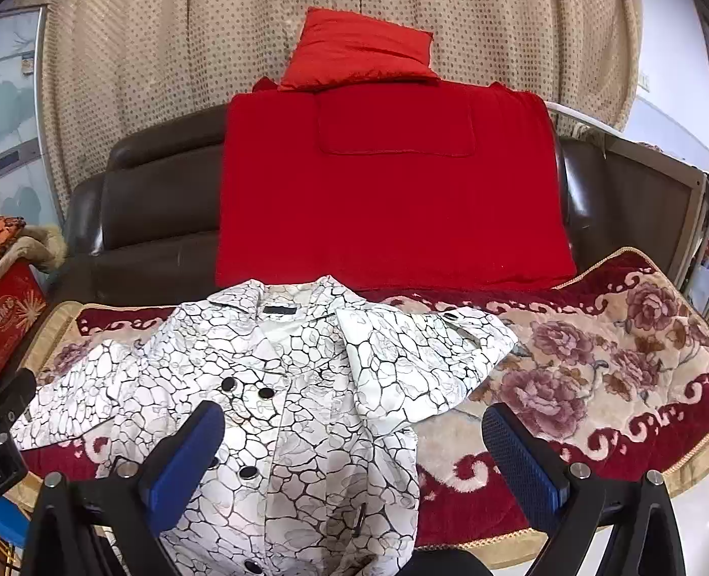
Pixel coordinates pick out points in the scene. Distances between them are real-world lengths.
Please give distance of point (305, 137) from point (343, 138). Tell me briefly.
About 3.7 inches, straight-line.
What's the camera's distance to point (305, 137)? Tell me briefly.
27.9 inches or so.
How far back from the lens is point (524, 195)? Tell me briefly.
Approximately 27.1 inches.
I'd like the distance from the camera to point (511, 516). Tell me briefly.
10.0 inches or so.
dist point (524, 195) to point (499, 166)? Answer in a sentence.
I'd say 3.8 inches.
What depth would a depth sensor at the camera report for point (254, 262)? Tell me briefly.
Somewhere near 26.9 inches.
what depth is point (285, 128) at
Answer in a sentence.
It's roughly 27.7 inches from the lens.
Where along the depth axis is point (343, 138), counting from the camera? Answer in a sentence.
The depth is 27.7 inches.
